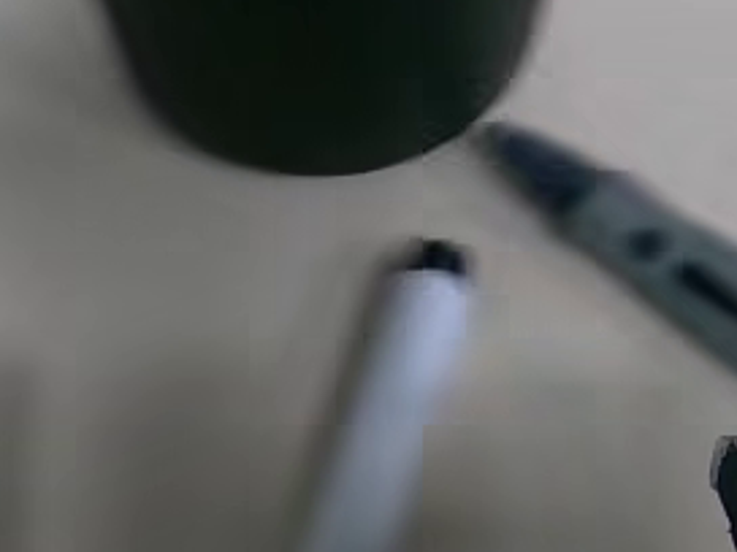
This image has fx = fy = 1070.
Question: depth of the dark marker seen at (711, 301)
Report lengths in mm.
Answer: 137 millimetres.

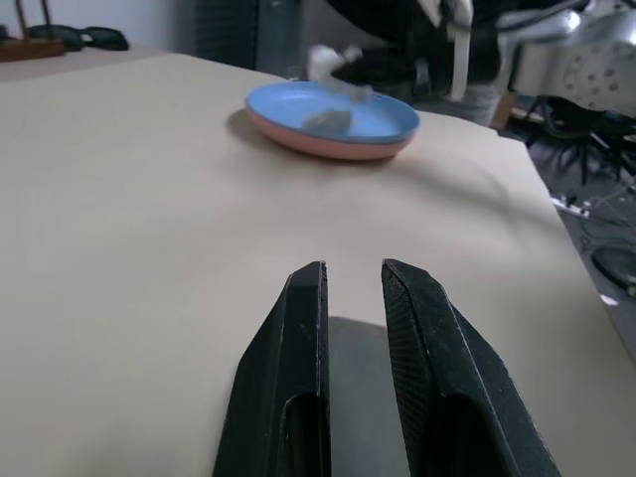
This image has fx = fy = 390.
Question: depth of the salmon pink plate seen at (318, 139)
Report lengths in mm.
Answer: 364 millimetres.

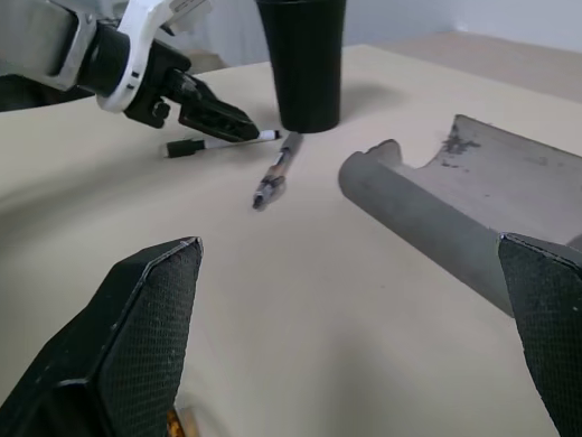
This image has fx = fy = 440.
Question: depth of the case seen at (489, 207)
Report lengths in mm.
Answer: 282 millimetres.

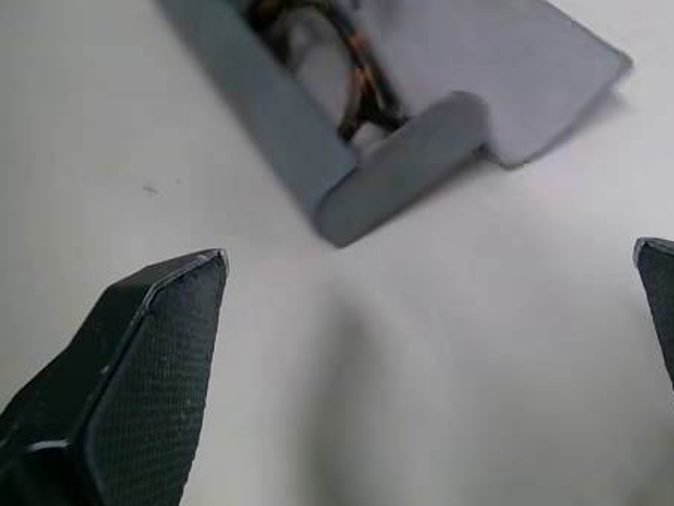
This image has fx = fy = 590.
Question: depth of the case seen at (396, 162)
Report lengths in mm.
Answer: 176 millimetres.

